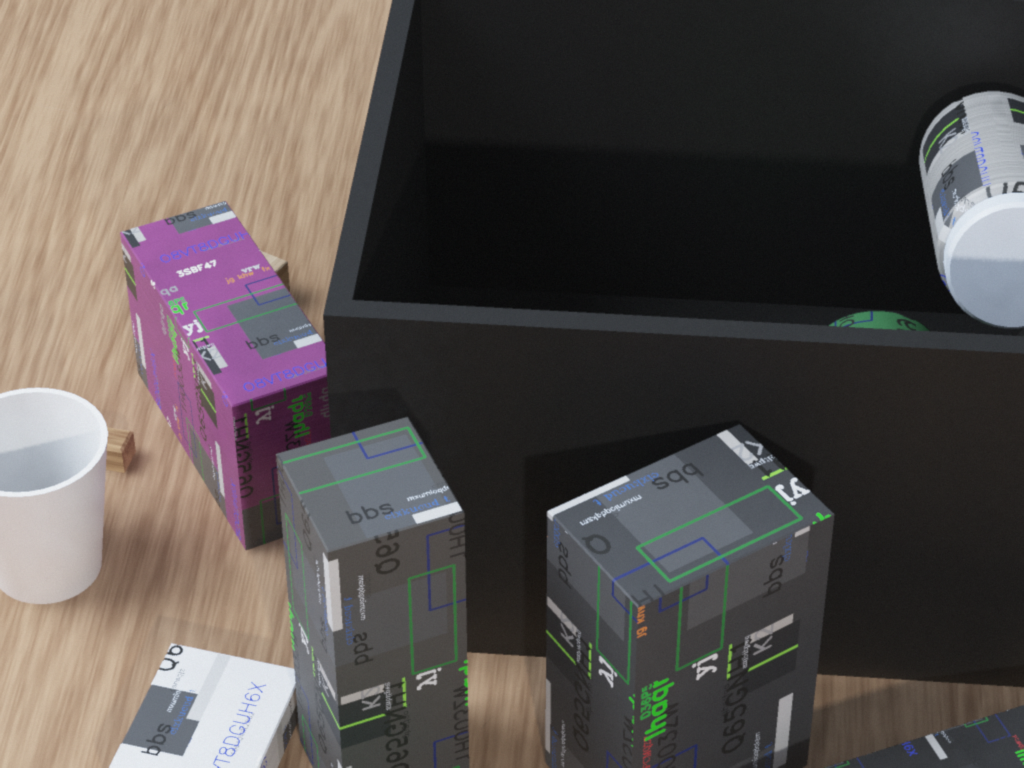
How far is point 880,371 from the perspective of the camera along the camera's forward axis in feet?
3.956

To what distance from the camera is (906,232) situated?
151.4cm

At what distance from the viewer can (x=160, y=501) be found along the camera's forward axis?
4.717 feet

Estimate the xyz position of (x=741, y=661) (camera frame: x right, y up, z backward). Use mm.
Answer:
(105, -126, -1210)

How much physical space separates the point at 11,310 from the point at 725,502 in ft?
1.794

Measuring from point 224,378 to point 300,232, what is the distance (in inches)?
10.76

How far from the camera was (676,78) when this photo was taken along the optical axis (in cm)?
145.7

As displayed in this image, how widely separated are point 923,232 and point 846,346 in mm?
333

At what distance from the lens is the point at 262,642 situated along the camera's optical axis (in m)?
1.360

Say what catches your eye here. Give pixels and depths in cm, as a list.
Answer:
- box (225, 358): 136.8 cm
- block (119, 449): 144.3 cm

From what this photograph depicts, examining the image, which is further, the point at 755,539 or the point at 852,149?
the point at 852,149

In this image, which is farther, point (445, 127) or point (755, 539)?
point (445, 127)

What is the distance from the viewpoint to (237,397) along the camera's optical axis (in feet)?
4.413

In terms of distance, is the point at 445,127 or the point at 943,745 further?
the point at 445,127

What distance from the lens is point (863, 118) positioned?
146.4 centimetres

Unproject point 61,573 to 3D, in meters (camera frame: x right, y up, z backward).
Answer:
(-0.232, -0.097, -1.365)

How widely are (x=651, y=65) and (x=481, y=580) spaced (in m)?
0.317

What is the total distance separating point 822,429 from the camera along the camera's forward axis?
1.232 meters
